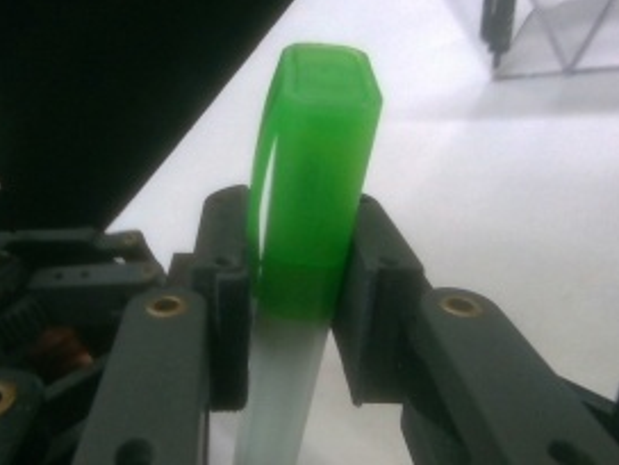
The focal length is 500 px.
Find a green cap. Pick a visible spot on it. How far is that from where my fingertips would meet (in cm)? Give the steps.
Where the fingertips would meet: pixel (281, 220), depth ~ 11.2 cm
Green cap: pixel (322, 110), depth ~ 7.0 cm
Ahead = object depth - fingertip depth = 7.0 - 11.2 = -4.2 cm
Right of the fingertips ~ 0.2 cm
Down from the fingertips ~ -1.8 cm
Distance = sqrt(ahead**2 + right**2 + down**2) = sqrt((-4.2)**2 + 0.2**2 + (-1.8)**2) = 4.6 cm
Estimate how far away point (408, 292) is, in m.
0.074
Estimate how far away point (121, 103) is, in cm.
125.0
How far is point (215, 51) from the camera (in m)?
1.350
